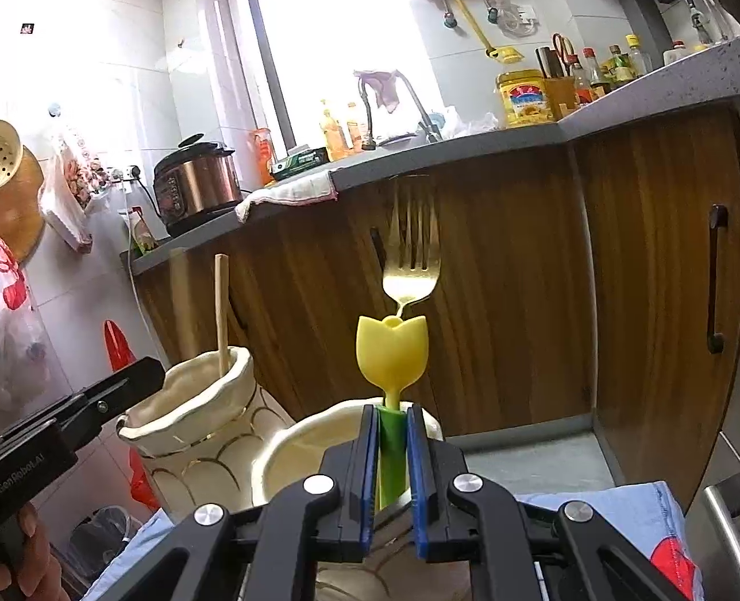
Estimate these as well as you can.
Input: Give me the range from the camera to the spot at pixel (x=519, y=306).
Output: around 71.2 cm
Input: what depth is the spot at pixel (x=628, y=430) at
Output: around 51.3 cm
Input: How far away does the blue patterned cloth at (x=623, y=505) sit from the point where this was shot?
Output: around 15.1 cm
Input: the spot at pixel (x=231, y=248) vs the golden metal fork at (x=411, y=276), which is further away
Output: the spot at pixel (x=231, y=248)
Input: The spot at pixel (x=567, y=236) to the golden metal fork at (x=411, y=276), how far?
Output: around 62.5 cm
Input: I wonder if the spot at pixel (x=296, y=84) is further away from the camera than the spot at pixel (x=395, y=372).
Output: yes
